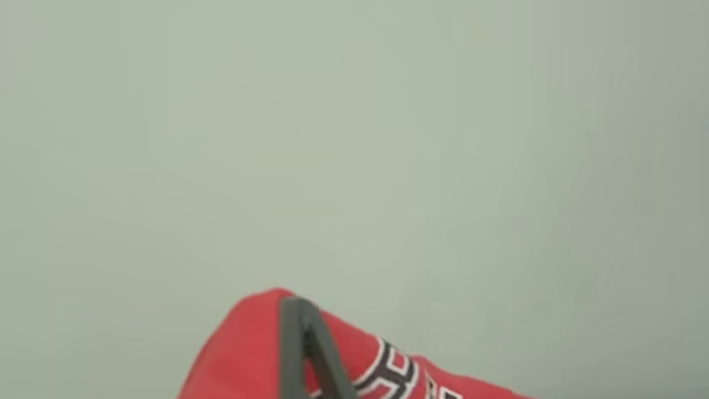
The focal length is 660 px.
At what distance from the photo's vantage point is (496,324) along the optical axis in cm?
69.5

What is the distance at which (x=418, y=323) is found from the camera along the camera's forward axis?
0.670m

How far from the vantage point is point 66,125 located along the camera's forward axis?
1.832ft

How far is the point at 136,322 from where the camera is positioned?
62.1 centimetres

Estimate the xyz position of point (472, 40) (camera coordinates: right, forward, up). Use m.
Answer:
(0.098, 0.603, 0.134)

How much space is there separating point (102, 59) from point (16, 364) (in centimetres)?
31.1

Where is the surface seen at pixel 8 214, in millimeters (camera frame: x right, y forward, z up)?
(-314, 566, -12)

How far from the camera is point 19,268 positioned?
0.580 metres

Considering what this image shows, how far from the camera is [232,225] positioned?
61.6 cm

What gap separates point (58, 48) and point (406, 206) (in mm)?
342

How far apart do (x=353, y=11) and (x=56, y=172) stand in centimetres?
29.4

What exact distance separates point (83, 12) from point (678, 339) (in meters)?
0.681

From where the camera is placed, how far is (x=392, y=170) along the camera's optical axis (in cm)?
62.9

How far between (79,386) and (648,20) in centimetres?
62.5

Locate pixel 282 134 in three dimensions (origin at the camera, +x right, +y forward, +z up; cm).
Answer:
(-6.6, 60.0, 5.8)

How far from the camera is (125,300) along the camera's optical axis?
61.3 centimetres

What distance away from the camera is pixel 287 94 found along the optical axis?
590 millimetres

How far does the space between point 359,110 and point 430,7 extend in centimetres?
10.2
